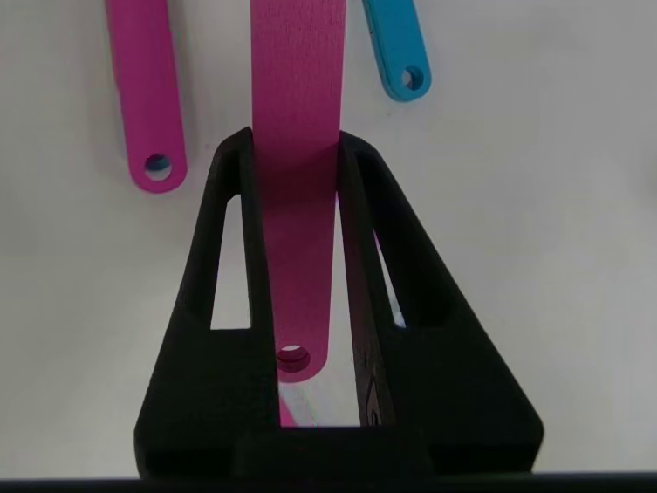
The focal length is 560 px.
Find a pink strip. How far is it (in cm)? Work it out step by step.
Location: (298, 40)
Edge pixels: (252, 123), (339, 123)
Span in the image = 339 − 252 = 87 px
Real span ≈ 1.8 cm
Distance = focal length × real span ÷ span in the image = 560 × 1.8 ÷ 87 = 11.6 cm
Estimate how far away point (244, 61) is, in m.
0.211
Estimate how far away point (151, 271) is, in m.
0.202
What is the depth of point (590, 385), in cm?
26.0
